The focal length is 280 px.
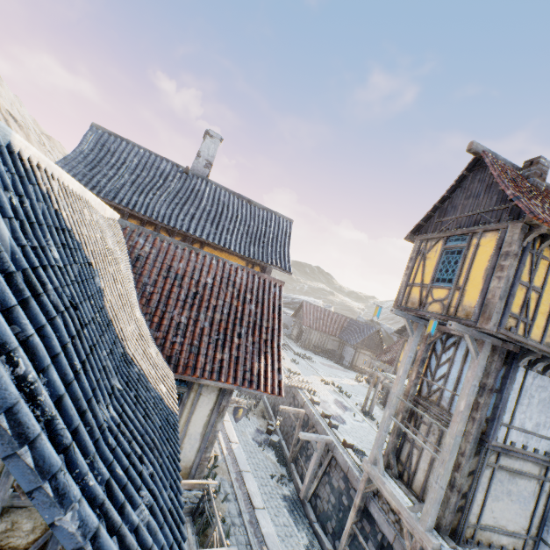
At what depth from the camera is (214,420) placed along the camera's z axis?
7.39 m

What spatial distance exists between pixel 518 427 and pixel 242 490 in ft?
27.6

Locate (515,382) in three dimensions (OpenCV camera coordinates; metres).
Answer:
(7.09, 3.19, 8.30)

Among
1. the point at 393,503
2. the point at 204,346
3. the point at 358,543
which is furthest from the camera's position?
the point at 358,543

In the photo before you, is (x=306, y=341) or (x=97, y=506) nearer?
(x=97, y=506)

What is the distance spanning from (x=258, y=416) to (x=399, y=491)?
13.1 m

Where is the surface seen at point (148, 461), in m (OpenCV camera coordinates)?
(-1.20, 1.78, 2.67)

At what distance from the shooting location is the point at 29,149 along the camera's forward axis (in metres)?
2.58

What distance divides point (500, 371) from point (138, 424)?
1008 cm

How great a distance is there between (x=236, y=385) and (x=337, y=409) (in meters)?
14.0

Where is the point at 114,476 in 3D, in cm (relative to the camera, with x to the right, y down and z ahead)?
(-111, 140, 194)

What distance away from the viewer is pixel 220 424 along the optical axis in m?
7.59

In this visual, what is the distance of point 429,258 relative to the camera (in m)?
10.3

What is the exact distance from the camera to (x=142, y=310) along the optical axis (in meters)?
7.03

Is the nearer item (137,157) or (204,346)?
(204,346)

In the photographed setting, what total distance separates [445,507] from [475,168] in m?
10.9

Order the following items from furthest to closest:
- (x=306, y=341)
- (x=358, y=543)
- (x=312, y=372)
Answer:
(x=306, y=341)
(x=312, y=372)
(x=358, y=543)

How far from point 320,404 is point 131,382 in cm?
1726

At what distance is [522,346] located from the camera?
27.1 feet

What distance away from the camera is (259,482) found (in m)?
14.1

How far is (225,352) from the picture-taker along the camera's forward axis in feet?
24.5

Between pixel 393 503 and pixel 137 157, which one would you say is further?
pixel 137 157

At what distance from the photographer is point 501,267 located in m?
7.61
